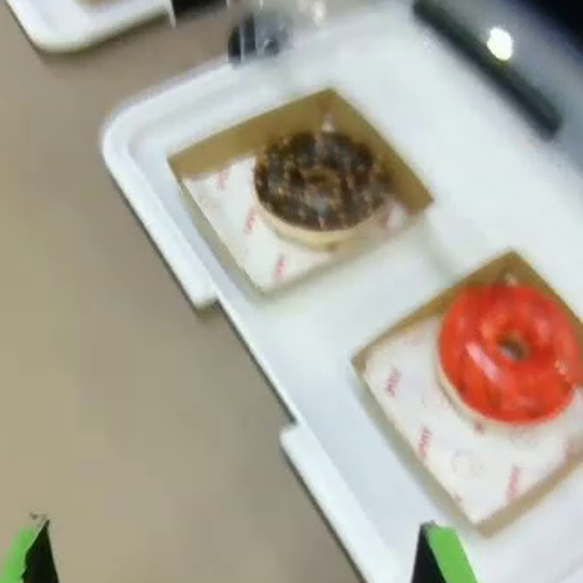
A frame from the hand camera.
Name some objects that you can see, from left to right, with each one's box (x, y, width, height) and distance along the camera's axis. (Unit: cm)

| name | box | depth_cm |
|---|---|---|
| cardboard food tray | [168, 89, 265, 204] | 43.5 |
| chocolate frosted donut | [253, 130, 140, 116] | 42.1 |
| red frosted donut | [438, 284, 145, 141] | 37.1 |

